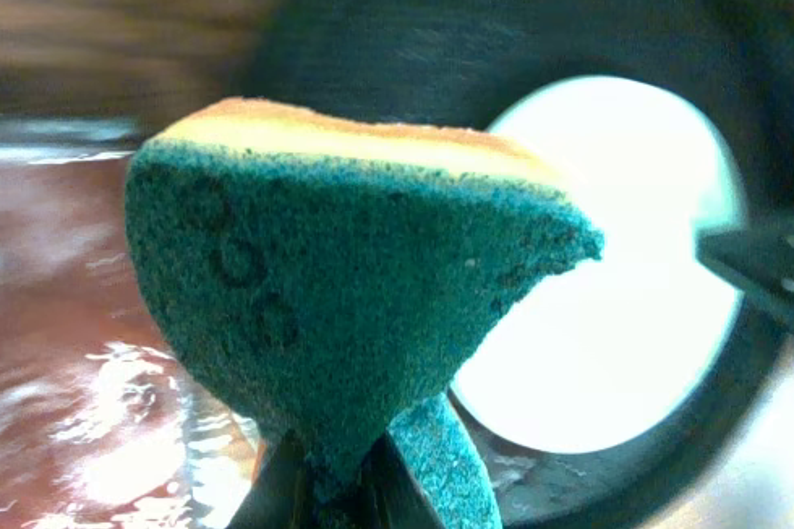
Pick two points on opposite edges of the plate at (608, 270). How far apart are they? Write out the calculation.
Real size ≈ 20.9 cm
Edges: (578, 453), (635, 83)
Size in pixels = √((635 - 578)² + (453 - 83)²) = 374 px
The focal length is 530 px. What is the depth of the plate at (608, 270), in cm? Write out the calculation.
Distance = focal length × real size / size in pixels = 530 × 20.9 / 374 = 29.6 cm
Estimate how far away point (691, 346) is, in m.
0.320
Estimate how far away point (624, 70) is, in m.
0.270
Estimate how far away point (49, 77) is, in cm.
19.4
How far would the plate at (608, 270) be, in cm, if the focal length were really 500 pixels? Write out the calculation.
Distance = focal length × real size / size in pixels = 500 × 20.9 / 374 = 27.9 cm
